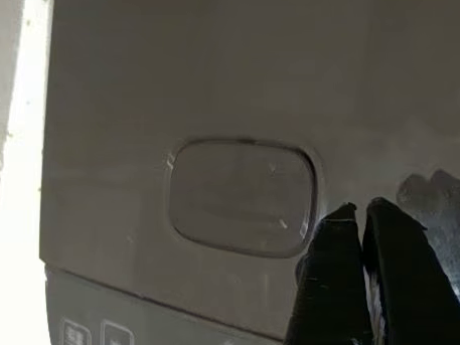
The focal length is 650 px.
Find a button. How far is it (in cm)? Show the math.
Location: (243, 197)
Opposite edges: (235, 253), (250, 139)
Span in the image = sqrt((250 - 235)^2 + (253 - 139)^2) = 115 px
Real span ≈ 3.4 cm
Depth = focal length * real span / span in the image = 650 * 3.4 / 115 = 19.2 cm
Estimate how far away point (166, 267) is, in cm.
21.4
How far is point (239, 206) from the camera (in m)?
0.19
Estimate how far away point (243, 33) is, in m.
0.19
